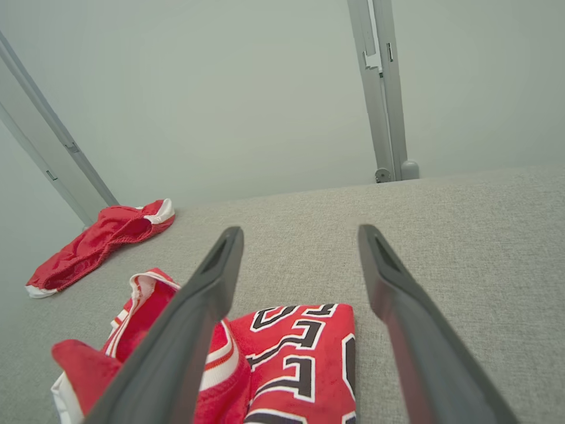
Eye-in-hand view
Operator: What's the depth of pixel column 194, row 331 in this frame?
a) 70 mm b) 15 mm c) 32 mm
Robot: a
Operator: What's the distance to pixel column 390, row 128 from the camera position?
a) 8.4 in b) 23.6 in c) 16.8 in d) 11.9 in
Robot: b
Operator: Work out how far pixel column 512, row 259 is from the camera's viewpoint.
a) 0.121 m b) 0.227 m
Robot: b
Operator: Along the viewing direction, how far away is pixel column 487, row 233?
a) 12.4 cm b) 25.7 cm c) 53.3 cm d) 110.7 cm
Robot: b
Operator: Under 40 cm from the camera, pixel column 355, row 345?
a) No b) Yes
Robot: b
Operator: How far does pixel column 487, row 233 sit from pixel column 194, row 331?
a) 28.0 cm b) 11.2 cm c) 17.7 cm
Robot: a
